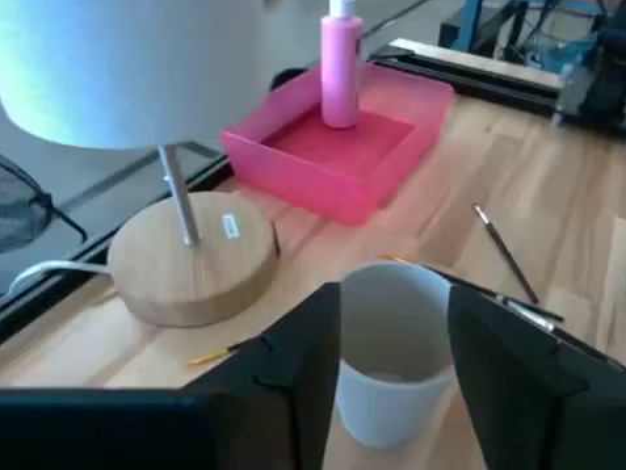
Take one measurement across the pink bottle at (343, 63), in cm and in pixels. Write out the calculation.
True span ≈ 4.8 cm
Opposite edges: (322, 63), (360, 63)
Span in the image = 360 - 322 = 38 px
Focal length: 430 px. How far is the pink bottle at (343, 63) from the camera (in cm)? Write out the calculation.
Distance = focal length · true span / span in the image = 430 · 4.8 / 38 = 54.3 cm
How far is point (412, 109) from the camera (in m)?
0.602
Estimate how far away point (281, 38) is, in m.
3.376
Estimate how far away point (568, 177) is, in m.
0.533
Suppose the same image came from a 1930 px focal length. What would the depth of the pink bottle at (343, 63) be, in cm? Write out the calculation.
Distance = focal length · true span / span in the image = 1930 · 4.8 / 38 = 243.8 cm
